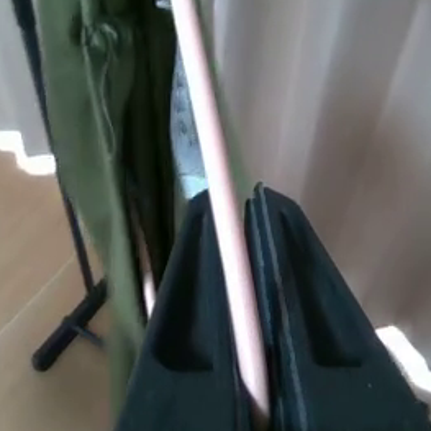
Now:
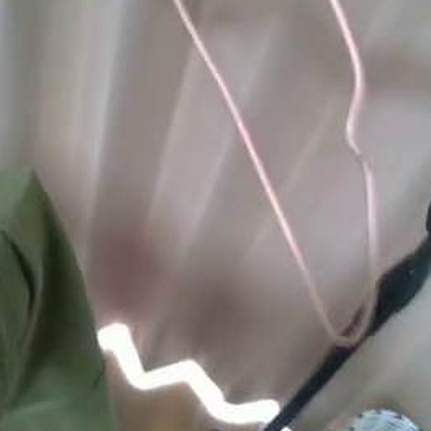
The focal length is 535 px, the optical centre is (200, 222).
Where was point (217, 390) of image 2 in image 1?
[421, 359]
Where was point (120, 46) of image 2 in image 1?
[348, 12]
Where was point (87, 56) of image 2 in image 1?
[314, 25]
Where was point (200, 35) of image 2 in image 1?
out of view
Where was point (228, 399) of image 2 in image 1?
out of view
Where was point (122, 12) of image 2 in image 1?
out of view
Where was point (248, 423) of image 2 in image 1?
out of view
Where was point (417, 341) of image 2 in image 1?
out of view
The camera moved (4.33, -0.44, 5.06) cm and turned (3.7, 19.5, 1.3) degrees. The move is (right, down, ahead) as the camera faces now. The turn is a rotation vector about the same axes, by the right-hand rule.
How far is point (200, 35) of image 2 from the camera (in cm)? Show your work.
Same point in image 1: out of view, so can't triangulate
Estimated depth ≈ 62.1 cm
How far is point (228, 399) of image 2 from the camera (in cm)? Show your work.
Same point in image 1: out of view, so can't triangulate
Estimated depth ≈ 122.5 cm
